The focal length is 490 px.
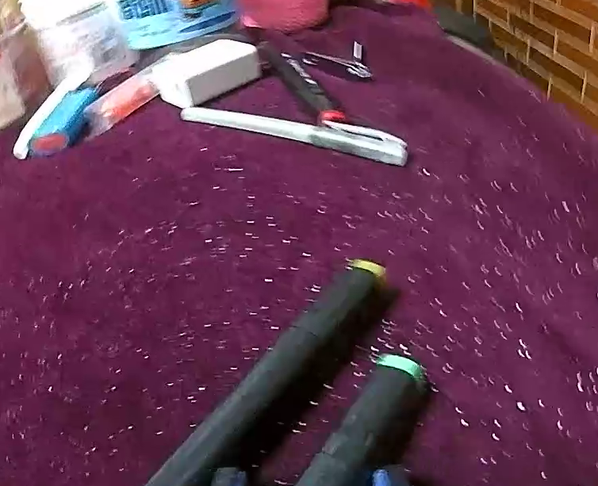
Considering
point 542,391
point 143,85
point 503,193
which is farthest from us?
point 143,85

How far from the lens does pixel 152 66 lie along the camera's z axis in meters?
0.344

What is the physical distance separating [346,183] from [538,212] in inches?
3.35

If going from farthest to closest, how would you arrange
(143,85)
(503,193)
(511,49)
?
(511,49) > (143,85) > (503,193)

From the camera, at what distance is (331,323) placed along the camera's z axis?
0.480ft

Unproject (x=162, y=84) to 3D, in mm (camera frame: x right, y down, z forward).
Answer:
(-91, -113, 316)

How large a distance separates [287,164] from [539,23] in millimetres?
916

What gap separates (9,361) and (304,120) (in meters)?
0.192

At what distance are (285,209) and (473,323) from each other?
94 millimetres

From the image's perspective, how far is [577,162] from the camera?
0.185 metres

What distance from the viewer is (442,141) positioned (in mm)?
235

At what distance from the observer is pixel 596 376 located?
0.131 metres

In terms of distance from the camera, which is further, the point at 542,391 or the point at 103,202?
the point at 103,202

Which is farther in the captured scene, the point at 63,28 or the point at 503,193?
the point at 63,28

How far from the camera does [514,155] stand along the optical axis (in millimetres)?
207

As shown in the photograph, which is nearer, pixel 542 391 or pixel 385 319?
pixel 542 391

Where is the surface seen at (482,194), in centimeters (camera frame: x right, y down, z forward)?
(7.8, -2.4, 20.1)

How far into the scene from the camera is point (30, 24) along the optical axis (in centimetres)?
34.2

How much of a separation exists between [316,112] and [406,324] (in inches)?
5.66

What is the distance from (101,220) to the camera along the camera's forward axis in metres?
0.228

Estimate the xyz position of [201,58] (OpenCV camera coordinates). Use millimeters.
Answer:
(-64, -128, 310)

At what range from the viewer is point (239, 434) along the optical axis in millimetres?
126

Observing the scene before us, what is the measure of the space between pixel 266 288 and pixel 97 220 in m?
0.106
